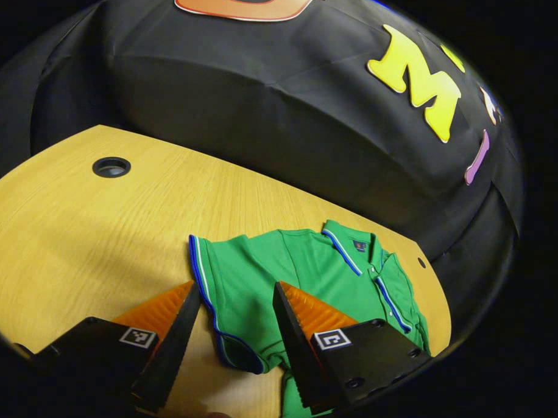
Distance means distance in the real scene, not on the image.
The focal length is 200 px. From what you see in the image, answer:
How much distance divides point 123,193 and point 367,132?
416mm

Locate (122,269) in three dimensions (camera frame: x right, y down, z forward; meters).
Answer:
(-0.117, 0.054, 0.107)

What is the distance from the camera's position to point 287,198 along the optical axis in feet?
1.086

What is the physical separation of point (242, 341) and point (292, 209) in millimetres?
231

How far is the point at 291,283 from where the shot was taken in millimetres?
187

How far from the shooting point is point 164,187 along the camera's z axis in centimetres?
20.2

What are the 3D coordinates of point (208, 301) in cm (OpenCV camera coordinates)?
(-5.0, 8.0, 12.5)

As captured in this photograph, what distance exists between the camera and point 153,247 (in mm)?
137

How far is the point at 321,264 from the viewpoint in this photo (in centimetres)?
23.6

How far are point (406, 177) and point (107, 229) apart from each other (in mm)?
574

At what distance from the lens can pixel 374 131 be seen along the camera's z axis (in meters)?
0.335

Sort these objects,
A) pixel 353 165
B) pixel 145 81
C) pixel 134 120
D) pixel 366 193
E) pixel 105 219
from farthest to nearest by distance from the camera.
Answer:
pixel 366 193, pixel 353 165, pixel 134 120, pixel 145 81, pixel 105 219

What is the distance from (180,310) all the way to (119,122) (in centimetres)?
38.3

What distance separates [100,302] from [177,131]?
0.319 m

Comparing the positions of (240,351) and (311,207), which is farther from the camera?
(311,207)

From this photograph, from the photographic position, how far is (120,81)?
179 mm

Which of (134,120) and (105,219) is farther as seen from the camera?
(134,120)

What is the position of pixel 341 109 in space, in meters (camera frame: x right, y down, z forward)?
(0.124, -0.202, 0.303)

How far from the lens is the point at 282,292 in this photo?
0.127 m

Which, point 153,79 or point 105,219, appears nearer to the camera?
point 105,219

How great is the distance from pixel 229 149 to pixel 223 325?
1.026 ft

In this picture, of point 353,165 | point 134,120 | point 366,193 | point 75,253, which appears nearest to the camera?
point 75,253

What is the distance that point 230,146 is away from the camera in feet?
1.074
